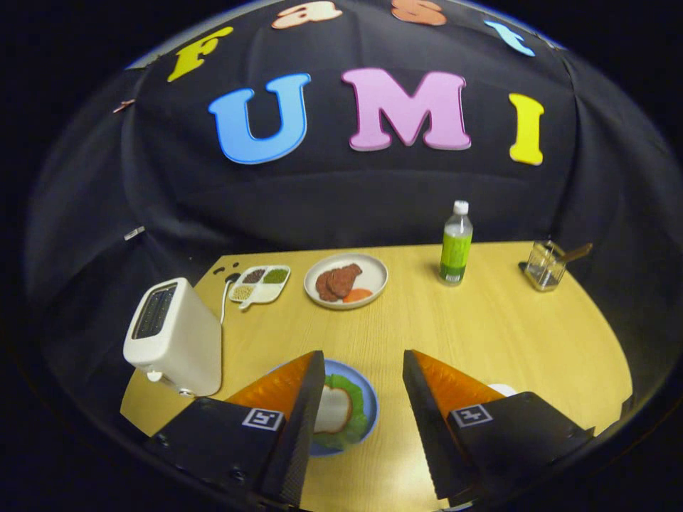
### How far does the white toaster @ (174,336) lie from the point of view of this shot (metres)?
around 0.271 metres

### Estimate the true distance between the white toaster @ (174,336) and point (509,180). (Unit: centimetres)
around 95.8 centimetres

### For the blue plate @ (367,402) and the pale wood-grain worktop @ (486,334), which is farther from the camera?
the pale wood-grain worktop

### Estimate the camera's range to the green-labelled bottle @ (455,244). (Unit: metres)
around 0.447 metres

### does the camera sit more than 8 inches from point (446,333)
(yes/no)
yes

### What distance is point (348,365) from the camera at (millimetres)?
around 378 millimetres

